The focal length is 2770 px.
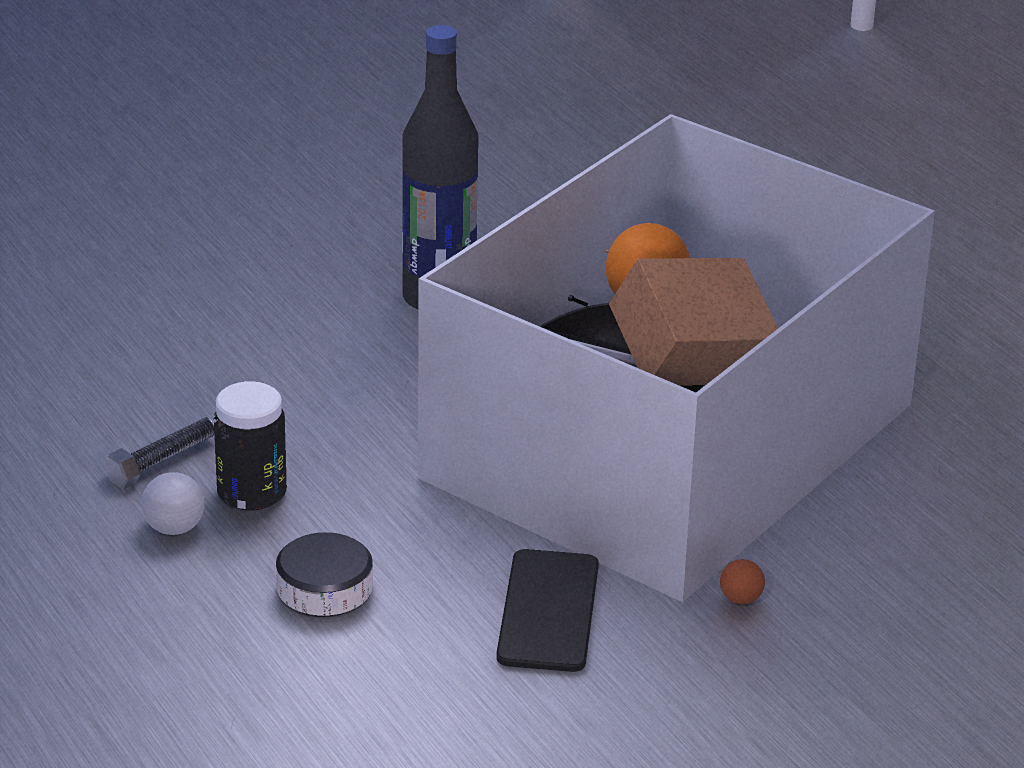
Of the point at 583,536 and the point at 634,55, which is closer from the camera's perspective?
the point at 583,536

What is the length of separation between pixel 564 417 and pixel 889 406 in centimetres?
39.8

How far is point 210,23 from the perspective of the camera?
338.0 cm

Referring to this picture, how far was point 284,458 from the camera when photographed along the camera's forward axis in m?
2.547

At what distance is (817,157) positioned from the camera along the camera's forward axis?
123.42 inches

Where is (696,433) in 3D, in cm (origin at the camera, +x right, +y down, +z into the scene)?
(15.7, 4.2, 235.8)

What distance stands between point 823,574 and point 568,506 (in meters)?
0.237

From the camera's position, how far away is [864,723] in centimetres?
232.6

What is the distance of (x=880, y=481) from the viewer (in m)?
2.616

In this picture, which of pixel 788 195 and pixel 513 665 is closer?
pixel 513 665

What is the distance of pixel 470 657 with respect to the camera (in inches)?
93.96

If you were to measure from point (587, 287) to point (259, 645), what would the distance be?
54.8cm

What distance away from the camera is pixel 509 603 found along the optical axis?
95.93 inches

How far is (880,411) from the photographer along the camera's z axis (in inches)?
105.06

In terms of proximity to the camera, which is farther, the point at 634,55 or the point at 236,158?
the point at 634,55

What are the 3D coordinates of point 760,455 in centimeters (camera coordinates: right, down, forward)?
(22.2, 6.4, 248.0)

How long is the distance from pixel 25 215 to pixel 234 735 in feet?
2.918
